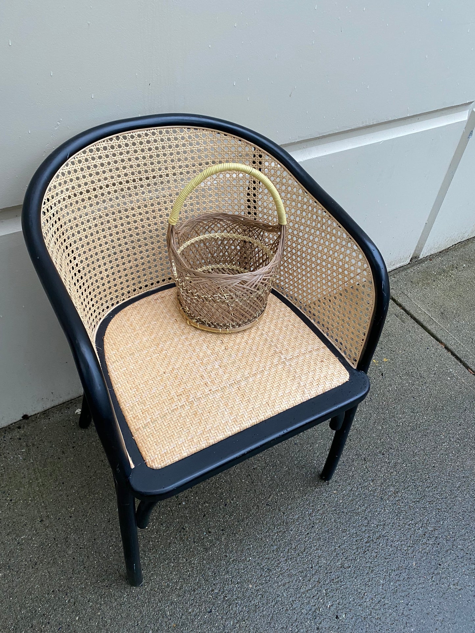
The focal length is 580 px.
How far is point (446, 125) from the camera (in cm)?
154.1
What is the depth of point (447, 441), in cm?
136.3
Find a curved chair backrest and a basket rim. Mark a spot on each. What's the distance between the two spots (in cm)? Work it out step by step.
Curved chair backrest: at (145, 193), depth ≈ 105.7 cm
Basket rim: at (224, 275), depth ≈ 94.7 cm
Gap across the image ≈ 21.4 cm
Depth gap = 105.7 − 94.7 = 11.0 cm
Distance = √(gap across the image² + depth gap²) = √(21.4² + 11.0²) = 24.1 cm
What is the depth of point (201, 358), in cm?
100.2
